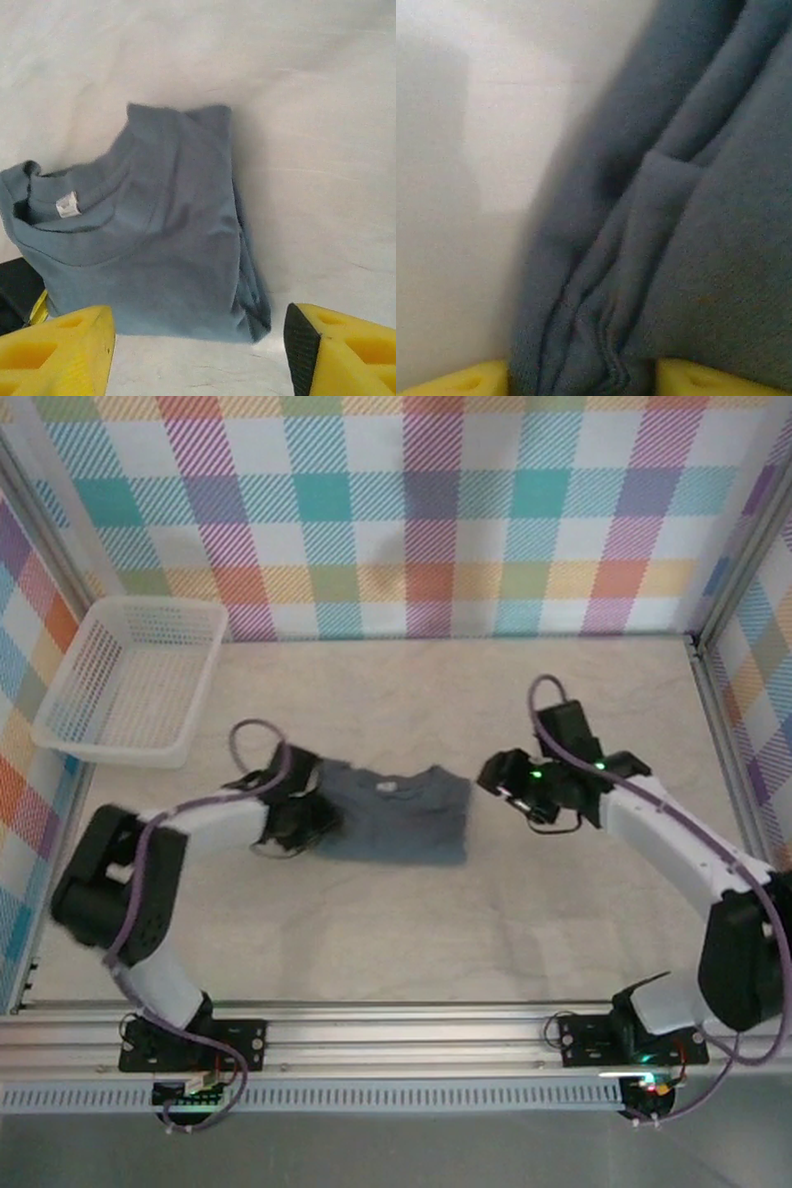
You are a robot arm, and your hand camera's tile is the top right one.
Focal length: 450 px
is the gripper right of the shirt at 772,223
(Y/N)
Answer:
N
